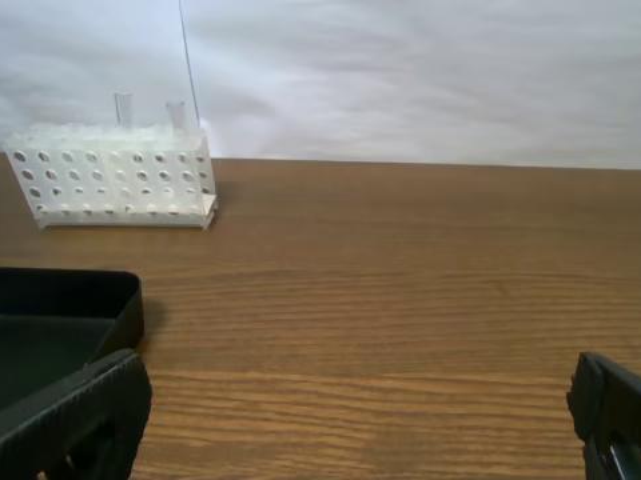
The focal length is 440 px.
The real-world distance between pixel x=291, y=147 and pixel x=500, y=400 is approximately 0.448 metres.
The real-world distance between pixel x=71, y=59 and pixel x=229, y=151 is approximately 0.218 metres.
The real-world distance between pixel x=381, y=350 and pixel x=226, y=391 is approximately 0.114 metres.
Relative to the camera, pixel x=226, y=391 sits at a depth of 0.301 metres.
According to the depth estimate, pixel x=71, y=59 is 0.581 metres from the camera.
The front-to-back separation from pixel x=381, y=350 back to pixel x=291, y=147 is 0.298 metres.
